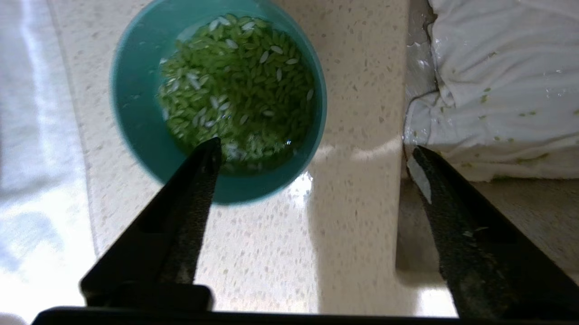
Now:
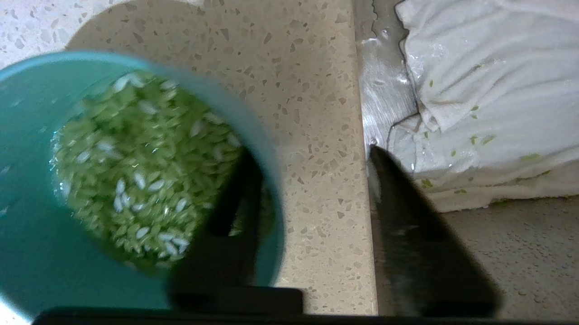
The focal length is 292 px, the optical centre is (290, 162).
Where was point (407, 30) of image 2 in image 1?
[435, 15]
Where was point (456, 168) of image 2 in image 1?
[465, 143]
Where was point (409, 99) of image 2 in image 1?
[428, 79]
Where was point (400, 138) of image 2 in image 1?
[418, 111]
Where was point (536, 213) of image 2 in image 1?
[532, 189]
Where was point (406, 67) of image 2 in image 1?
[430, 47]
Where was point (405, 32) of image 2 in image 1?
[434, 16]
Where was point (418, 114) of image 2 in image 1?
[436, 91]
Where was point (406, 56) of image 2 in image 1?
[432, 38]
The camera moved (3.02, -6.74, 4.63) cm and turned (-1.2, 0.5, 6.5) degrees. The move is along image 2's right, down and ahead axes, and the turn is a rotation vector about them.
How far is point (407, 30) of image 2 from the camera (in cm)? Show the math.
Match in image 1: (435, 15)
Lens distortion: small
With the camera's turn undone = (435, 15) rotated by (1.2, -0.5, -6.5) degrees = (415, -8)
Shift in y = -8 − 30 = -38 px
Pixels from centre = -8 − 162 = -170 px
Depth = (focal length × move down − pixels from centre × move ahead) / shift = (292 × (-6.74) − (-170) × 4.63) / (-38) = (-1968.08 − (-787.1)) / (-38) = -1180.98 / (-38) = 31.1 cm
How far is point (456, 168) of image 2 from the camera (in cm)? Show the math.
Match in image 1: (465, 143)
Lens distortion: small
With the camera's turn undone = (465, 143) rotated by (1.2, -0.5, -6.5) degrees = (458, 117)
Shift in y = 117 − 168 = -51 px
Pixels from centre = 117 − 162 = -45 px
Depth = (focal length × move down − pixels from centre × move ahead) / shift = (292 × (-6.74) − (-45) × 4.63) / (-51) = (-1968.08 − (-208.35)) / (-51) = -1759.73 / (-51) = 34.5 cm
